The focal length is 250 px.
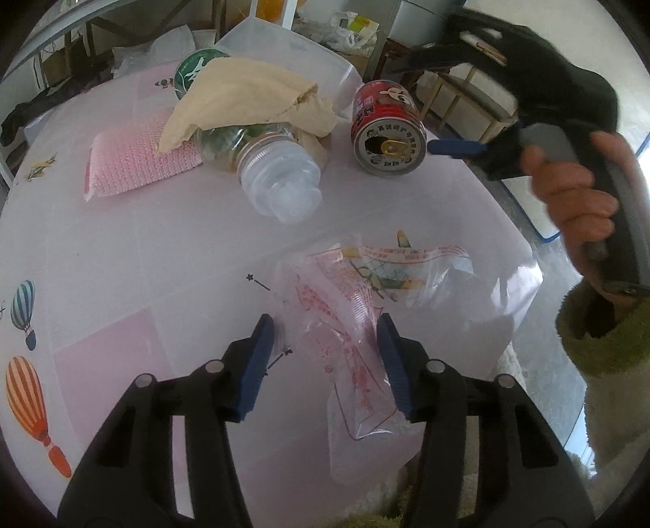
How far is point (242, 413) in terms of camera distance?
0.065 meters

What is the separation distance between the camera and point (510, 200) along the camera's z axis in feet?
3.862

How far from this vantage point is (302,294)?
137 mm

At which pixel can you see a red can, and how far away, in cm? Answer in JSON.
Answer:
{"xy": [388, 126], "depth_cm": 16.4}

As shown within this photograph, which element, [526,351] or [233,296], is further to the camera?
[526,351]

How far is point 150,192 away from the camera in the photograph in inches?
5.86

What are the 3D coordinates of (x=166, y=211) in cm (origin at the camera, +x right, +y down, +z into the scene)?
(-11.1, -3.3, 14.5)

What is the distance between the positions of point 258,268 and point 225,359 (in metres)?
0.068

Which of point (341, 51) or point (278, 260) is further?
point (341, 51)

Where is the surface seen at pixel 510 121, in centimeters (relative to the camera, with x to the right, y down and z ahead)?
(91.7, -69.2, 85.3)

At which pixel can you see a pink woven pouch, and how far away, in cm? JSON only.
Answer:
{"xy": [134, 163], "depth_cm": 12.5}

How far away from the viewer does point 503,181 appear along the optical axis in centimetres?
120.2

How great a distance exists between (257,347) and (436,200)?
0.196 metres

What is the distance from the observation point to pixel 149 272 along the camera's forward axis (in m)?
0.122

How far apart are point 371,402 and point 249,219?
0.131m

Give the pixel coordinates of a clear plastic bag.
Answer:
(358, 321)

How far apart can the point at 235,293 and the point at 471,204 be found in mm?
234

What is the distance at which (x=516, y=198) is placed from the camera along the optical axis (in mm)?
1159

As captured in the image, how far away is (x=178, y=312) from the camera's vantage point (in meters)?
0.117

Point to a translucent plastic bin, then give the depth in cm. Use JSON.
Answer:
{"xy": [293, 53], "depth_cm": 16.2}

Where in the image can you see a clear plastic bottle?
(268, 171)

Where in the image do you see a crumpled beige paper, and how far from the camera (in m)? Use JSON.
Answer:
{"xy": [244, 102], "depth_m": 0.102}

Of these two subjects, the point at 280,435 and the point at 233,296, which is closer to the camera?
the point at 280,435
